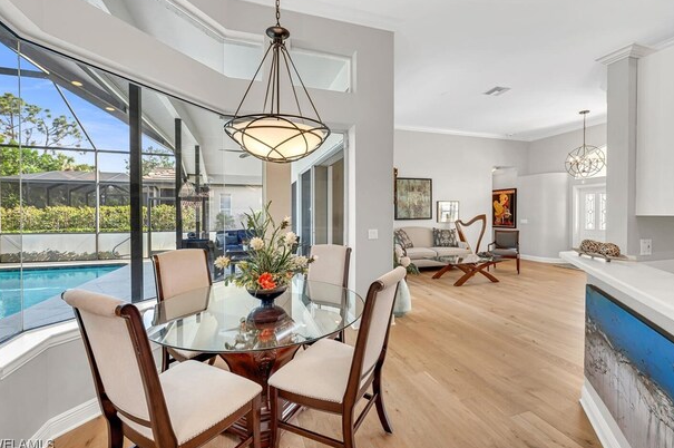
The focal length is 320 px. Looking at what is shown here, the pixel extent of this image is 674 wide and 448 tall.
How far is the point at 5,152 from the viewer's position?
1.80m

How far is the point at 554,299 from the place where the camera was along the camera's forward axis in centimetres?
482

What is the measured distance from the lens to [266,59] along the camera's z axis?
10.7ft

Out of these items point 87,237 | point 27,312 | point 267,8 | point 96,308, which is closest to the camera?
point 96,308

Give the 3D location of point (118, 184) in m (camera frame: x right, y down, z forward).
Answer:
(-1.80, -0.33, 2.59)

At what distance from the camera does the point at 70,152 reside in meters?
2.33

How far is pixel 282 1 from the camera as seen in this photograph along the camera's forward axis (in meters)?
3.10

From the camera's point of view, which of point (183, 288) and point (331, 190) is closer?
point (183, 288)

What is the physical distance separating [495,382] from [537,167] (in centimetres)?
781

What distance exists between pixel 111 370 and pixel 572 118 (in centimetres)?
880

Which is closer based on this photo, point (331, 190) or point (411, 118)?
point (331, 190)

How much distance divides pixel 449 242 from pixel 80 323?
7.14 m

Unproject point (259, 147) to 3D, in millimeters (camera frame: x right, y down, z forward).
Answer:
(-490, -479, 1981)

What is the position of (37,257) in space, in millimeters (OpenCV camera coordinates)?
(-2002, 226, 2103)

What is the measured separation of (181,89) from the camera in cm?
267

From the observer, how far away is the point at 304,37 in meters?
3.31

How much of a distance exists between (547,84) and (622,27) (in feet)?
5.15

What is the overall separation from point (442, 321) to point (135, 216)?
11.4ft

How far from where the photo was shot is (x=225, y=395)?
145 centimetres

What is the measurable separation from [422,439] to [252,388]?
1094 mm

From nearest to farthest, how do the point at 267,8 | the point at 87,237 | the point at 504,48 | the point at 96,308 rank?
the point at 96,308 → the point at 87,237 → the point at 267,8 → the point at 504,48

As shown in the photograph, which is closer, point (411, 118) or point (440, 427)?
point (440, 427)

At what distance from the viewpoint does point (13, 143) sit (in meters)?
1.85
